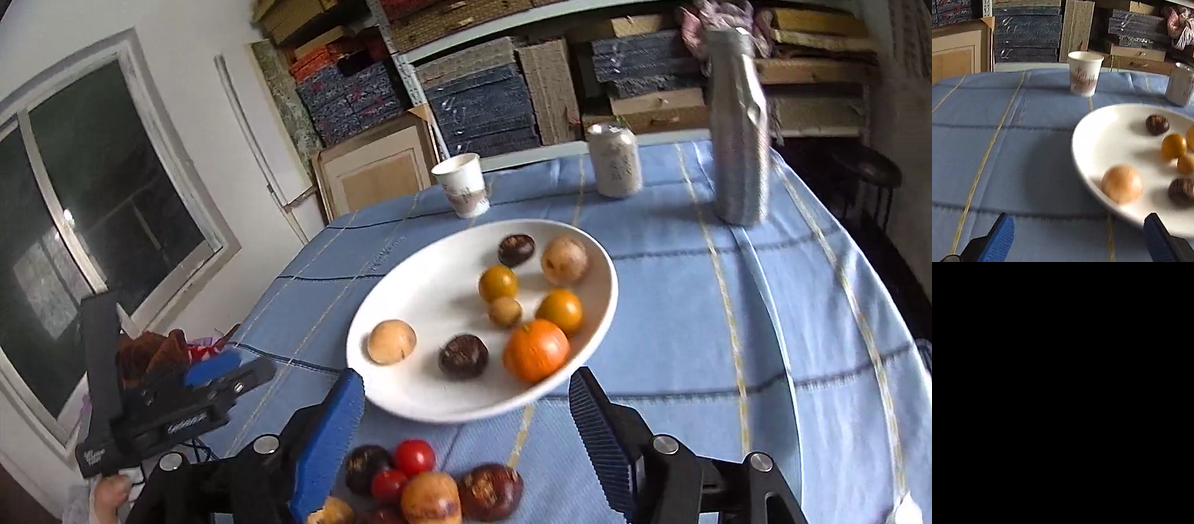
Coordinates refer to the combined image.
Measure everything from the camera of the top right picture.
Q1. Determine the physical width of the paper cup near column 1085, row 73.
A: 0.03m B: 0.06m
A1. B

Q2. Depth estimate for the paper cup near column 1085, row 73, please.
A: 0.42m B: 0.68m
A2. A

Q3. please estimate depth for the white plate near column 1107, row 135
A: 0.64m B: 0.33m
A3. B

